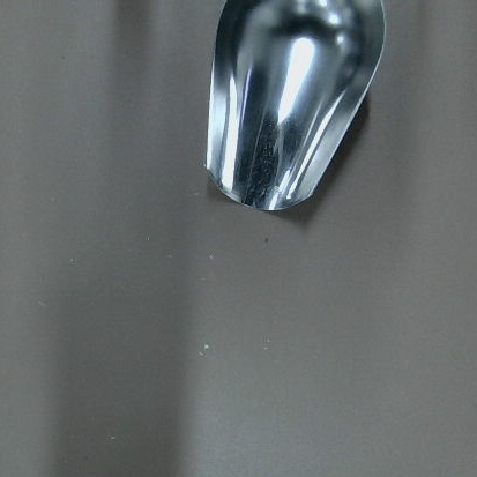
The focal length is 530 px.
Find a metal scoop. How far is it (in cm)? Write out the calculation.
Location: (295, 60)
Edges: (210, 97), (359, 107)
Apparent size = √((359 - 210)² + (107 - 97)²) = 149 px
Physical size ≈ 9.0 cm
Distance from the camera = focal length × physical size / apparent size = 530 × 9.0 / 149 = 32.0 cm
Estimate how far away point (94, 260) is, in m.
0.360
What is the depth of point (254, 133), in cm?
33.1
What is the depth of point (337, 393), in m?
0.343
